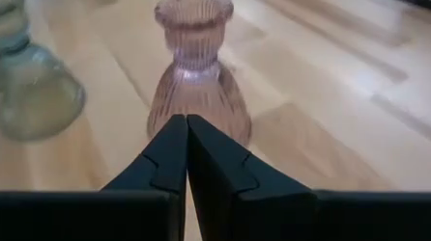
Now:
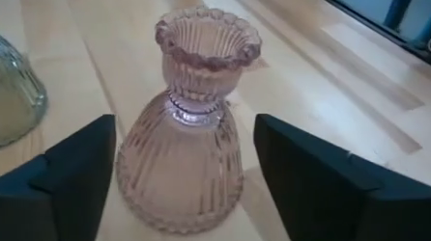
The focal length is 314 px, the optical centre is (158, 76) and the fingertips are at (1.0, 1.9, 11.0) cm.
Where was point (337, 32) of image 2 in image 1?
out of view
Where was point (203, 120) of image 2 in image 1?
[207, 76]
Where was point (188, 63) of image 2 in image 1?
[181, 27]
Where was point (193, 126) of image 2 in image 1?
[199, 80]
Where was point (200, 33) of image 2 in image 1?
[189, 8]
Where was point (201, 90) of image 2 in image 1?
[197, 50]
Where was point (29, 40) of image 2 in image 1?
[60, 49]
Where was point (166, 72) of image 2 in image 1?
[168, 44]
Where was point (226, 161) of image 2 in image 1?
[230, 107]
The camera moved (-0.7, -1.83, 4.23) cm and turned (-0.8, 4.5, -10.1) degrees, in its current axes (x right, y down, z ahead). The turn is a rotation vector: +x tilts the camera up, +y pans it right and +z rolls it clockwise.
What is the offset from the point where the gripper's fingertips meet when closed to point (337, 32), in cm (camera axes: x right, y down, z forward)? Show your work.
Same point in image 1: out of view, so can't triangulate
Estimated depth ≈ 31.0 cm
Right of the camera ≈ 17.9 cm
Down from the camera ≈ -4.4 cm
From the fingertips = (right, down, depth) − fingertips = (17.9, -4.4, 31.0) − (1.0, 1.9, 11.0) = (16.9, -6.3, 20.0) cm
Would closing now pinch that exact spot? no
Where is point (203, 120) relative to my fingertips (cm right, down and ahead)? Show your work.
Same point in image 1: (207, 76)
Lens distortion: small
With the camera's turn undone = (207, 76) rotated by (0.8, -4.5, 10.1) degrees = (182, 78)
Disparity in y = 78 − 120 = -42 px
Pixels from centre = 78 − 76 = 2 px
Depth = (focal length × move down − pixels from centre × move ahead) ÷ disparity = (314 × (-1.83) − 2 × 4.23) ÷ (-42) = (-574.62 − 8.46) ÷ (-42) = -583.08 ÷ (-42) = 13.9 cm
Right of the camera = (x − centre x) × depth ÷ focal length = (203 − 158) × 13.9 ÷ 314 = 2.0 cm
Down from the camera = (y − centre y) × depth ÷ focal length = (120 − 76) × 13.9 ÷ 314 = 1.9 cm
From the fingertips = (right, down, depth) − fingertips = (2.0, 1.9, 13.9) − (1.0, 1.9, 11.0) = (1.0, 0.0, 2.9) cm
Would closing now pinch that exact spot? no
